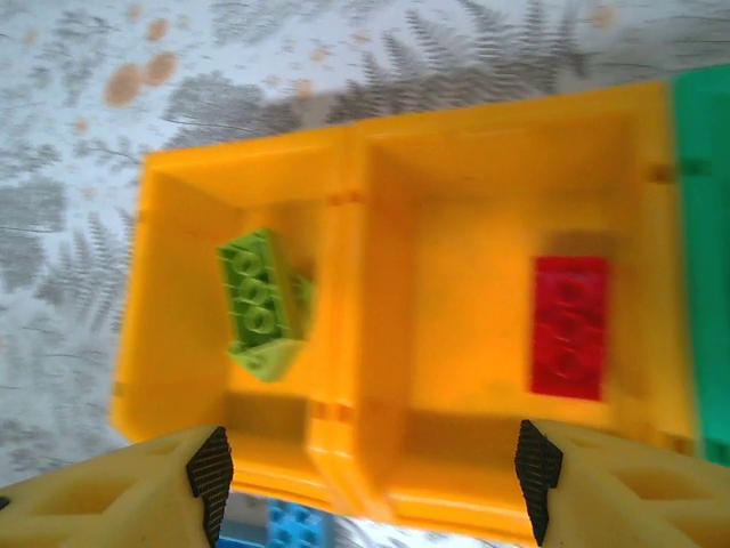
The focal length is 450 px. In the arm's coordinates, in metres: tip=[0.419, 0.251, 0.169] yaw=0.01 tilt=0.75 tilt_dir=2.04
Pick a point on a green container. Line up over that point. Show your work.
Green container: pixel (707, 263)
Going straight down, the gripper lands at: (482, 399)
Offset right in the picture ≈ 0.084 m
Offset up in the picture ≈ 0.046 m
Picture right, in the arm's axes = (cos(yaw), sin(yaw)) = (cos(0.01), sin(0.01)) = (1.000, 0.010)
Picture up, in the arm's axes = (-sin(yaw), cos(yaw)) = (-0.010, 1.000)
Move = offset right * picture right + offset up * picture up = 0.084 * (1.000, 0.010) + 0.046 * (-0.010, 1.000) = (0.084, 0.047) m
Goal = tip + move = (0.419, 0.251) + (0.084, 0.047) = (0.503, 0.298) m
Distance to move = sqrt(0.084^2 + 0.047^2) = 0.096 m
Lined up before the move (within 0.02 m)? 0.096 >= 0.02, so no
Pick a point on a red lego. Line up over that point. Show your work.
Red lego: pixel (568, 325)
Going straight down, the gripper lands at: (482, 399)
Offset right in the picture ≈ 0.043 m
Offset up in the picture ≈ 0.034 m
Picture right, in the arm's axes = (cos(yaw), sin(yaw)) = (cos(0.01), sin(0.01)) = (1.000, 0.010)
Picture up, in the arm's axes = (-sin(yaw), cos(yaw)) = (-0.010, 1.000)
Move = offset right * picture right + offset up * picture up = 0.043 * (1.000, 0.010) + 0.034 * (-0.010, 1.000) = (0.043, 0.034) m
Goal = tip + move = (0.419, 0.251) + (0.043, 0.034) = (0.462, 0.285) m
Distance to move = sqrt(0.043^2 + 0.034^2) = 0.055 m
Lined up before the move (within 0.02 m)? 0.055 >= 0.02, so no
